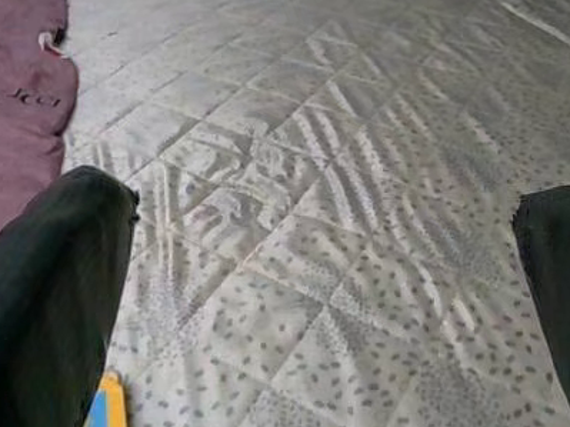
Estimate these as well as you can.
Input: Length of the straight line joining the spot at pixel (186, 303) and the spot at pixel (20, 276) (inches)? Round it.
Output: Roughly 19 inches
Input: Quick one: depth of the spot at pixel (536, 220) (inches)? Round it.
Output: Roughly 4 inches
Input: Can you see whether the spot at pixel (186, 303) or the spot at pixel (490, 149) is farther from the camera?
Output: The spot at pixel (490, 149)
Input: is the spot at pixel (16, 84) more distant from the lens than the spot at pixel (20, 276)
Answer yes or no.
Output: Yes
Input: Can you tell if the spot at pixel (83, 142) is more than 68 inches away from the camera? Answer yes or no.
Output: No
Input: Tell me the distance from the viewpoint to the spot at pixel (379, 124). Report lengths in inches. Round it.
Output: Roughly 29 inches
